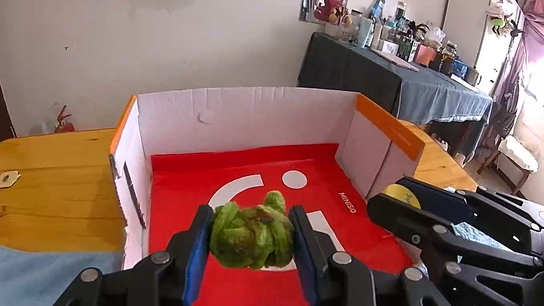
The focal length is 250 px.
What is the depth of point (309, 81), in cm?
128.0
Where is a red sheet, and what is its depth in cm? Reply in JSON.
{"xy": [235, 299], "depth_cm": 17.7}
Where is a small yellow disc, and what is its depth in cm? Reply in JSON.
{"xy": [398, 192], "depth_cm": 12.6}
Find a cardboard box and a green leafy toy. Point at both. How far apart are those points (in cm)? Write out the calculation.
Cardboard box: at (378, 150), depth ≈ 25.3 cm
Green leafy toy: at (255, 237), depth ≈ 9.2 cm
Offset across the image ≈ 14.7 cm
Depth offset = 25.3 - 9.2 = 16.1 cm
Distance = √(offset across the image² + depth offset²) = √(14.7² + 16.1²) = 21.8 cm
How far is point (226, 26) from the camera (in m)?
1.088
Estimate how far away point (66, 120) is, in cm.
110.0
